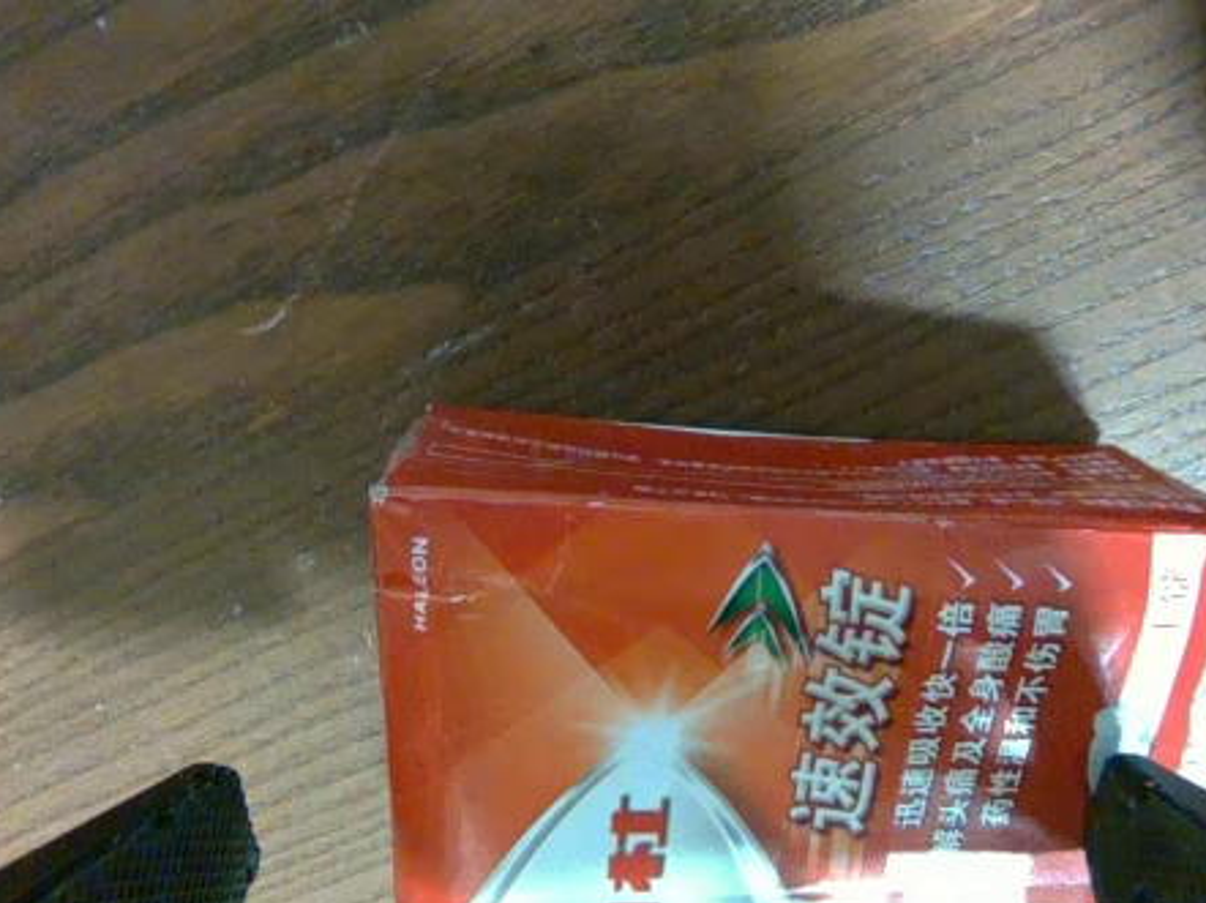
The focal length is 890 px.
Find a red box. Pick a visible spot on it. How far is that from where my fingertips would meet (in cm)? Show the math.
Where the fingertips would meet: pixel (639, 807), depth: about 9.5 cm
Red box: pixel (765, 653), depth: about 8.5 cm
Forward = object depth - fingertip depth = 8.5 - 9.5 = -1.0 cm
Right of the fingertips: about 1.2 cm
Down from the fingertips: about -1.8 cm
Total distance = sqrt(forward^2 + right^2 + down^2) = sqrt((-1.0)^2 + 1.2^2 + (-1.8)^2) = 2.4 cm
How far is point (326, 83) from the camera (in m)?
0.103
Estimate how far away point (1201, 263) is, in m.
0.108
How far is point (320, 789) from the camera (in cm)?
13.1
